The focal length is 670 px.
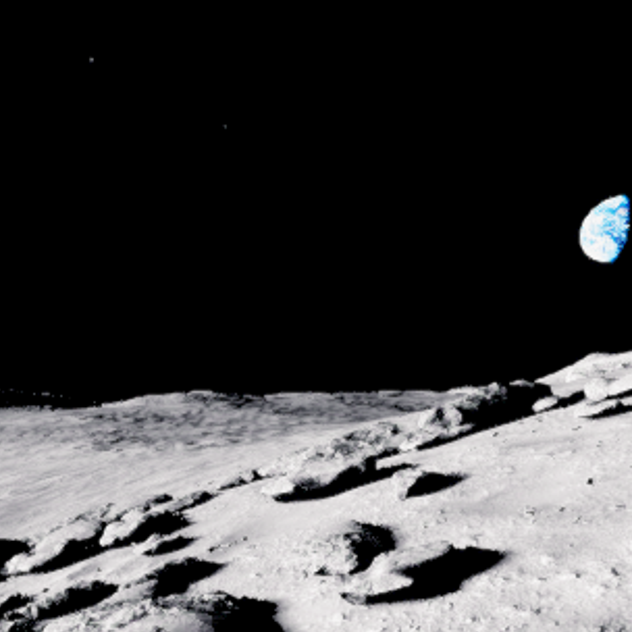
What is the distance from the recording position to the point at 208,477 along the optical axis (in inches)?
551

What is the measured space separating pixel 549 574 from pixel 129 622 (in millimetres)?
2361

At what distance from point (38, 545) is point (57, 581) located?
224 cm

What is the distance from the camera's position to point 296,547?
18.2 feet

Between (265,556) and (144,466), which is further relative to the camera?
(144,466)

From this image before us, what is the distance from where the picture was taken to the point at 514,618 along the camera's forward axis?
3154mm

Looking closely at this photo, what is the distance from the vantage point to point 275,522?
22.4 ft

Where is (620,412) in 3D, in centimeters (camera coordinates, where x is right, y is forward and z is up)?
(315, 773, -112)

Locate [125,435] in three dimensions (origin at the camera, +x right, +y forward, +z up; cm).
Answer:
(-1579, 5223, -1018)

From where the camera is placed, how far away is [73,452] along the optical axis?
4031 cm

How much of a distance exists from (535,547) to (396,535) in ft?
4.23

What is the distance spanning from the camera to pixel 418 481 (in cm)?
621

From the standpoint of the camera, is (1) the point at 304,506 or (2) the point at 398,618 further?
(1) the point at 304,506

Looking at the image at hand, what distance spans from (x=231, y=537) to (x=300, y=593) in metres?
2.57

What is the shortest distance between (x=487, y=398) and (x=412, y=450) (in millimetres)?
1417

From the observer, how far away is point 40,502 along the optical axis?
17725 mm

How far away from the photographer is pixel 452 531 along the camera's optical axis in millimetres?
4819

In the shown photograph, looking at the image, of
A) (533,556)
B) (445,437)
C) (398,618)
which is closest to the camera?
(398,618)

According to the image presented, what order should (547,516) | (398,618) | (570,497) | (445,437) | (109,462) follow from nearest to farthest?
(398,618) → (547,516) → (570,497) → (445,437) → (109,462)

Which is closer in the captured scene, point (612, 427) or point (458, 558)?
point (458, 558)

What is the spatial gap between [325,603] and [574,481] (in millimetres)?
2288

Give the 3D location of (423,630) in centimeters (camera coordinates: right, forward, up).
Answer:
(50, 325, -156)

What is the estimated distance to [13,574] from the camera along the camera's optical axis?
308 inches
